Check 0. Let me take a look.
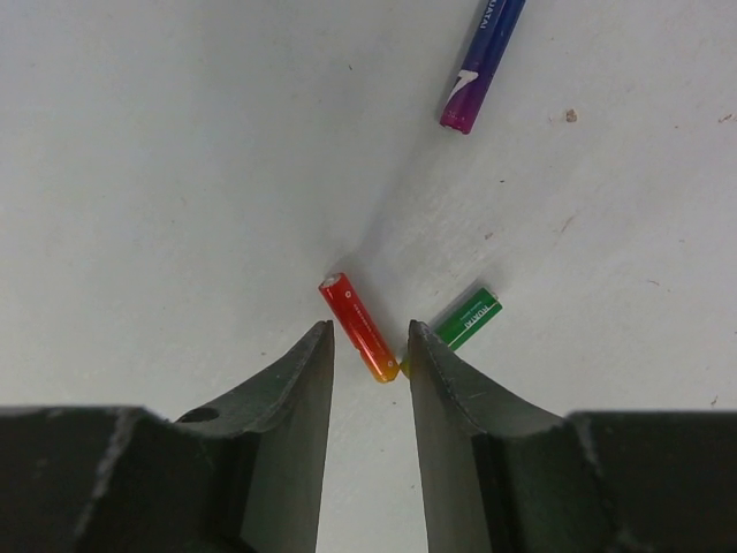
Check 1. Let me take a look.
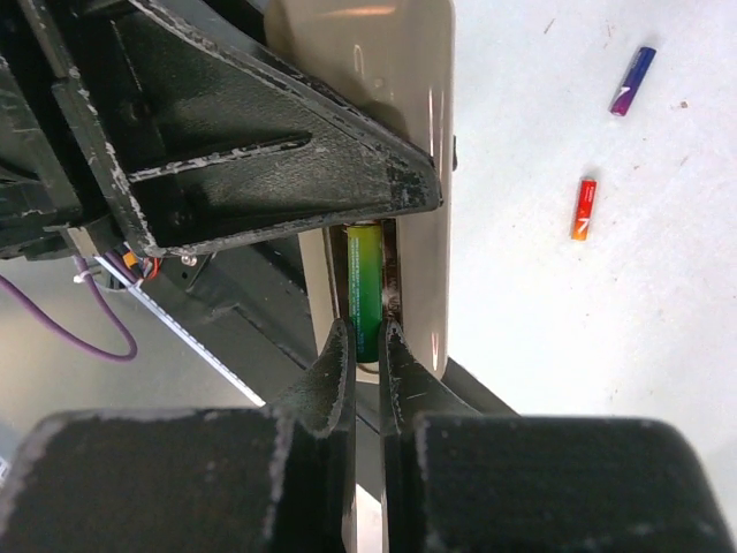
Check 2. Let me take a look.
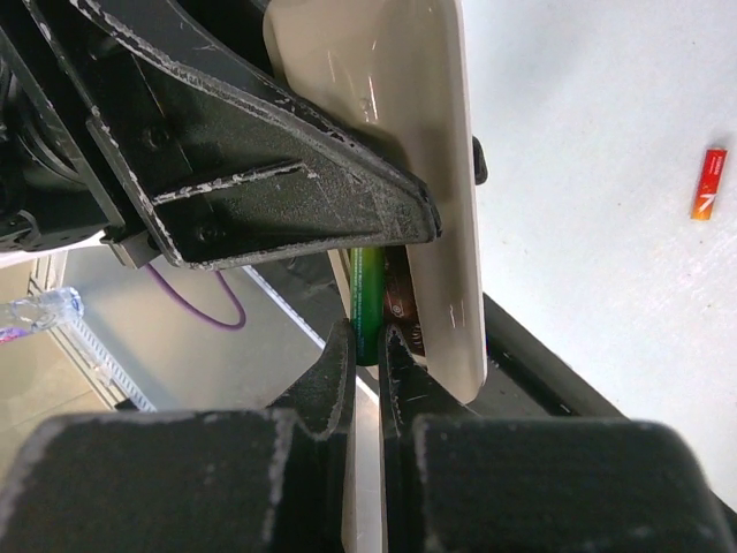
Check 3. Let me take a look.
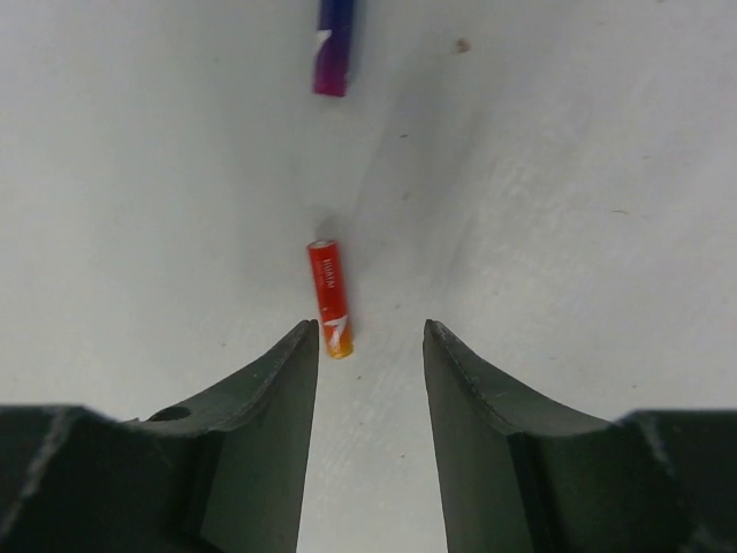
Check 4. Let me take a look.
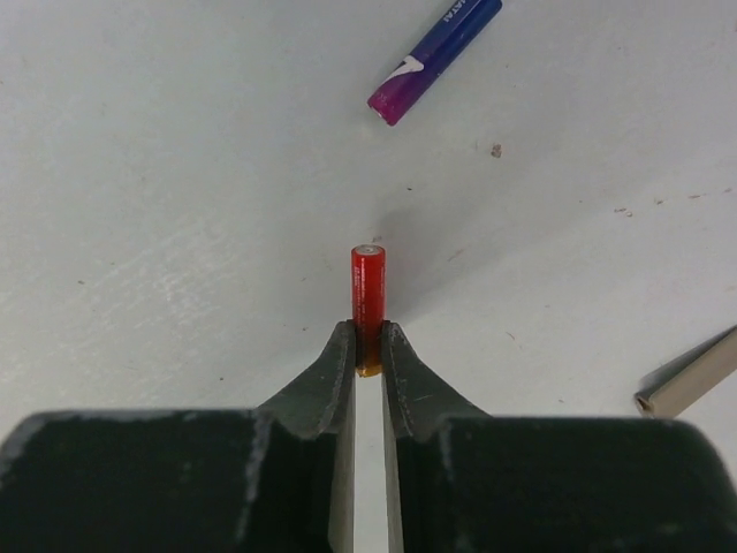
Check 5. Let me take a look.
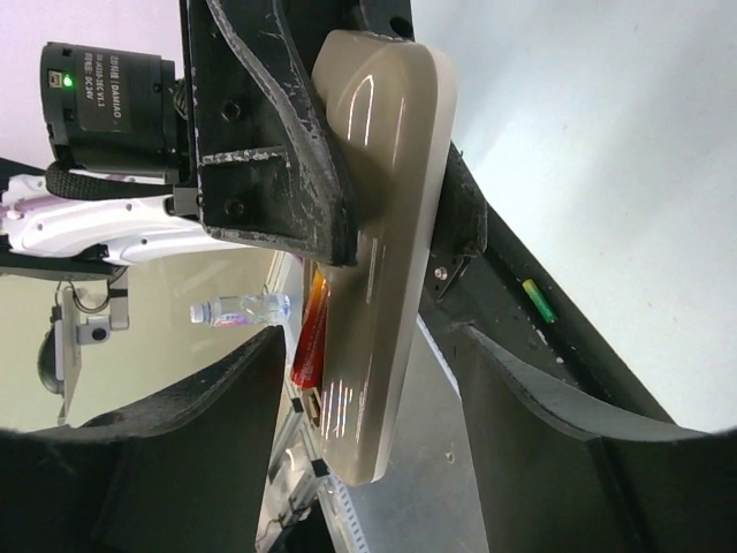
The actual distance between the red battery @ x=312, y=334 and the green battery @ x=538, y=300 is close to 0.31 m.
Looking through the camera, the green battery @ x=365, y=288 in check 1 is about 0.14 m away.
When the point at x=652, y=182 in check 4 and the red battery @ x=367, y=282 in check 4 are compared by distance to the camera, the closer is the red battery @ x=367, y=282 in check 4.
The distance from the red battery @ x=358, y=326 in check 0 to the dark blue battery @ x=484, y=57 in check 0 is 0.09 m.
